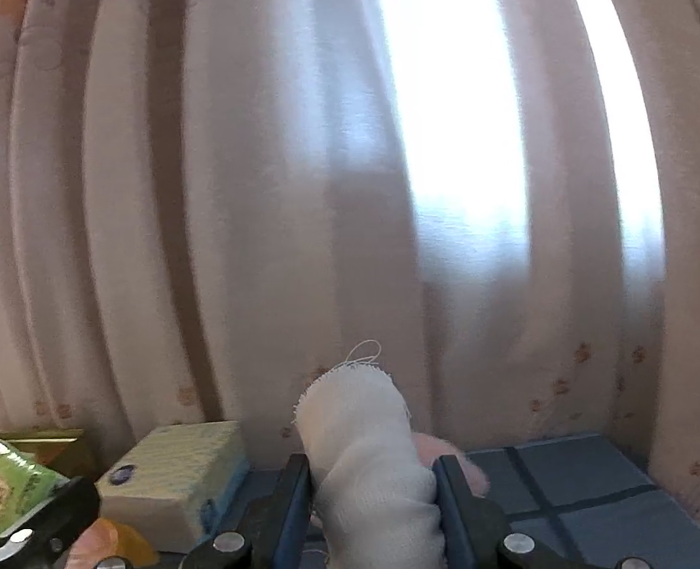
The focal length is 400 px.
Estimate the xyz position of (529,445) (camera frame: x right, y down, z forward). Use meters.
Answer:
(0.167, 0.144, 0.327)

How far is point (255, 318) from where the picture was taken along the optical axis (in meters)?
0.328

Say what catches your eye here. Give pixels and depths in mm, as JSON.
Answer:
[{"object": "white gauze roll", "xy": [378, 487], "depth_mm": 93}]

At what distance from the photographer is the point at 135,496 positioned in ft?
0.704

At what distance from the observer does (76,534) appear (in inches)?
3.78

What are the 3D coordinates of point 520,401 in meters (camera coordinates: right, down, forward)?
(0.153, 0.101, 0.330)

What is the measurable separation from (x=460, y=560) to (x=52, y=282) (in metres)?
0.401

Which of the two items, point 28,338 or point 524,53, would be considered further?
point 28,338

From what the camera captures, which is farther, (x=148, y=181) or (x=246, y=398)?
(x=246, y=398)

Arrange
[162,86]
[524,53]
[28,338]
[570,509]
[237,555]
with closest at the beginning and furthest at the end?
1. [237,555]
2. [570,509]
3. [524,53]
4. [162,86]
5. [28,338]

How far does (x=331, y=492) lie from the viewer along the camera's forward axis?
0.099 m

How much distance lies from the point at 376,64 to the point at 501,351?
26.3cm

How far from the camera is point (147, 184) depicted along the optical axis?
11.98 inches

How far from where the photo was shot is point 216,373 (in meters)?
0.339

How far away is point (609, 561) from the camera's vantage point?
164mm

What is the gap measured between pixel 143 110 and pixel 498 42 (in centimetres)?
30.1

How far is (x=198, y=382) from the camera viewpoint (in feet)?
1.131

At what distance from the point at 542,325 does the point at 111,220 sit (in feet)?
1.257
